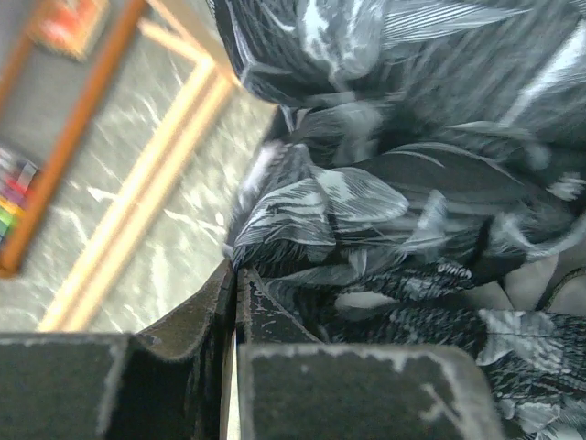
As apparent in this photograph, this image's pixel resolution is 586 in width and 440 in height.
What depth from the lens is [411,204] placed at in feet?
0.485

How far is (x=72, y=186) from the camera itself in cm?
43.3

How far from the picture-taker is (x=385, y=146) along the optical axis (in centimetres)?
17.3

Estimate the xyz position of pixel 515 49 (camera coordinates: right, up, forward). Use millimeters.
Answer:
(88, 68, 165)

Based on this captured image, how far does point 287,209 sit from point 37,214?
40.4 centimetres

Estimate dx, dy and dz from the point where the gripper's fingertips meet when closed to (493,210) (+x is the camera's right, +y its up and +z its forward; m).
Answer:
(0.097, 0.022, 0.012)

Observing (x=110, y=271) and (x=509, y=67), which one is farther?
(x=110, y=271)

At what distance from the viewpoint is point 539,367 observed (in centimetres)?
19.7

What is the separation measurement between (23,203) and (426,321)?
43.5 cm

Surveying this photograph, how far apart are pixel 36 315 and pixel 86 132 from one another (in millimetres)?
216

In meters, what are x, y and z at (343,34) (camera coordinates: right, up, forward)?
(0.022, 0.083, 0.179)

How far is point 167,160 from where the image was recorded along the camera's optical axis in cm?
35.9

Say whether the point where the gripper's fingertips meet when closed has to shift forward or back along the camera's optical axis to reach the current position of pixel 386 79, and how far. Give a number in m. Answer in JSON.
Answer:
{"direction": "forward", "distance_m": 0.035}

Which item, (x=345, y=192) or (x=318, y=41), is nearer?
(x=345, y=192)

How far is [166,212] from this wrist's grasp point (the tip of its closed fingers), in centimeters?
25.8

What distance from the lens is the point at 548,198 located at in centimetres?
16.6

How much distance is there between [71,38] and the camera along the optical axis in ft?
1.456

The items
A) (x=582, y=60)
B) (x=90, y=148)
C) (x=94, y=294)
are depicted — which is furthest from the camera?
(x=90, y=148)

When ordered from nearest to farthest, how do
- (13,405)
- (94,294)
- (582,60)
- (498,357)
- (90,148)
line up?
1. (13,405)
2. (582,60)
3. (498,357)
4. (94,294)
5. (90,148)

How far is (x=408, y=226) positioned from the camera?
0.491 feet

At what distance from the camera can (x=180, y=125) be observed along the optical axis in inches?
13.69

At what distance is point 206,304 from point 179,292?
0.913 feet

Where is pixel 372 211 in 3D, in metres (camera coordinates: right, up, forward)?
(0.028, 0.003, 0.144)

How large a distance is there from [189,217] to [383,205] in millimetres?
263

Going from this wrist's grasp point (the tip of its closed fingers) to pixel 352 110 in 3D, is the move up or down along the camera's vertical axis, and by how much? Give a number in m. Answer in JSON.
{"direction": "up", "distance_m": 0.063}

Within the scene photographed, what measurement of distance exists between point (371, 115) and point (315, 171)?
4.7 centimetres

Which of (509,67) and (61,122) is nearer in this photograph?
(509,67)
